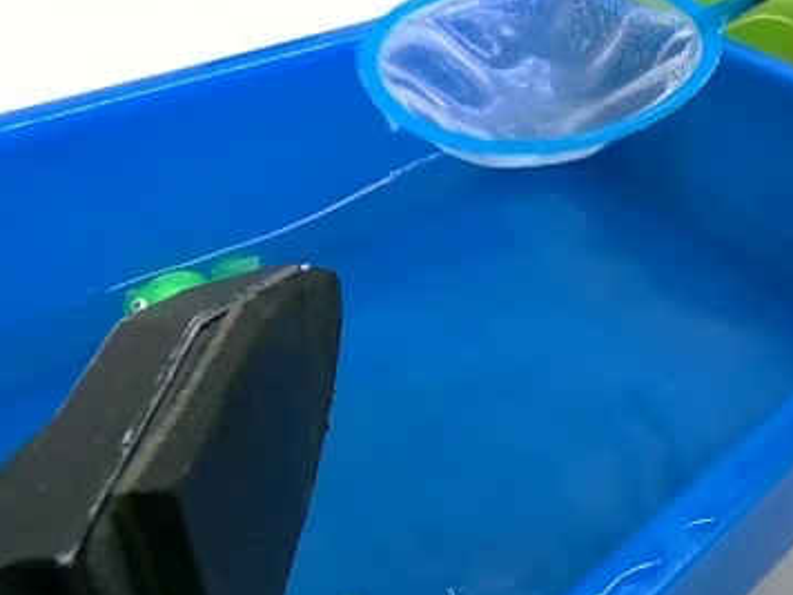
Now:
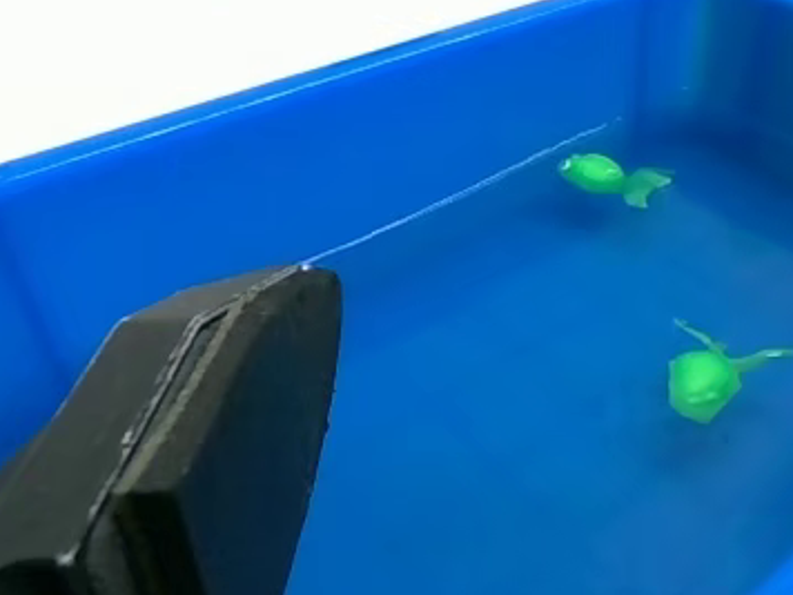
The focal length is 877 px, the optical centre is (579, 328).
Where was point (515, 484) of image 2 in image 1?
[364, 507]
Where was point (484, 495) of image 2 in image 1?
[331, 519]
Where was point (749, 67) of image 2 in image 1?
hidden
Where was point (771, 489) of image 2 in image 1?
[625, 505]
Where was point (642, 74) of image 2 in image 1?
hidden
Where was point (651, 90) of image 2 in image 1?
hidden
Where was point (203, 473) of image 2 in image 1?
on the gripper
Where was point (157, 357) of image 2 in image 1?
on the gripper
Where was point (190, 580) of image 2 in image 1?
on the gripper
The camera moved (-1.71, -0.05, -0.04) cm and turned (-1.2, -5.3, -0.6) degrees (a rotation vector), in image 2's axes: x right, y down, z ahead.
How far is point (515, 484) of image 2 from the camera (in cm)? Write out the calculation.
In image 1: (364, 507)
Lens distortion: small
With the camera's turn undone = (364, 507) rotated by (1.2, 5.3, 0.6) degrees = (447, 483)
Parallax in x = 447 - 515 = -68 px
Pixels from centre = 447 - 579 = -132 px
Depth = (focal length * move right - pixels from centre * move ahead) / parallax = (877 * (-1.71) - (-132) * (-0.04)) / (-68) = (-1499.67 - 5.28) / (-68) = -1504.95 / (-68) = 22.1 cm
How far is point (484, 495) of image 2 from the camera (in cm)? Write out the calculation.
In image 1: (331, 519)
Lens distortion: small
With the camera's turn undone = (331, 519) rotated by (1.2, 5.3, 0.6) degrees = (416, 494)
Parallax in x = 416 - 484 = -68 px
Pixels from centre = 416 - 579 = -163 px
Depth = (focal length * move right - pixels from centre * move ahead) / parallax = (877 * (-1.71) - (-163) * (-0.04)) / (-68) = (-1499.67 - 6.52) / (-68) = -1506.19 / (-68) = 22.1 cm
